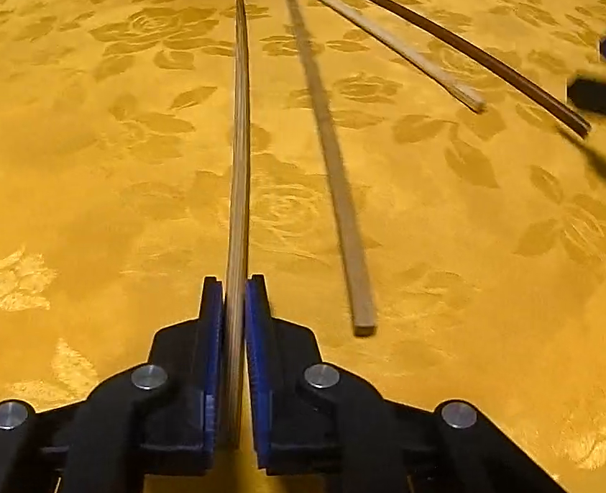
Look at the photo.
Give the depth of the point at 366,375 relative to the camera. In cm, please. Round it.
12

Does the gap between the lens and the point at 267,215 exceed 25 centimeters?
No.

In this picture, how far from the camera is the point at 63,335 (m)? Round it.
0.12

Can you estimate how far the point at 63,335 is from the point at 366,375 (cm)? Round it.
9

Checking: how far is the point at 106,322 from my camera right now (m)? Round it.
0.13

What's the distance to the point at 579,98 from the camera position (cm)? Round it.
16

